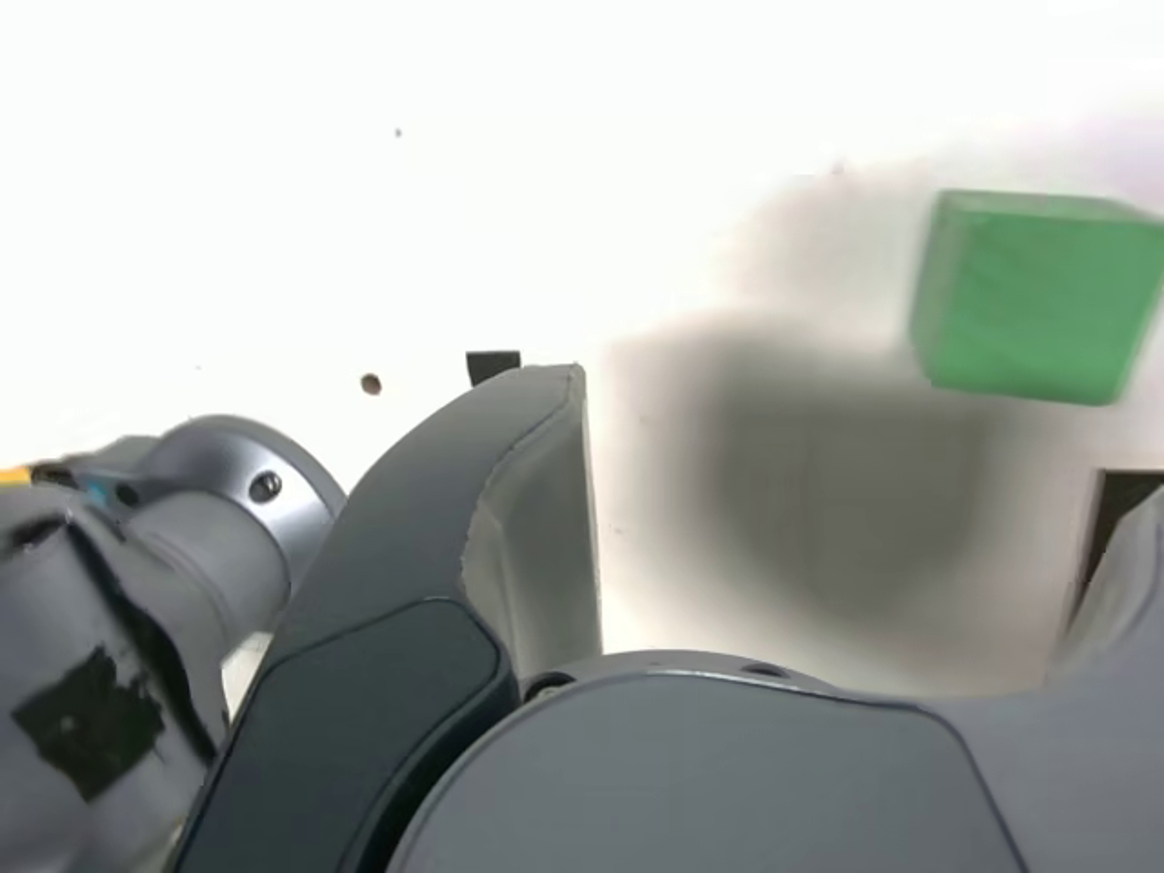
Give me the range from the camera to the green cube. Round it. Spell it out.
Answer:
fifteen centimetres
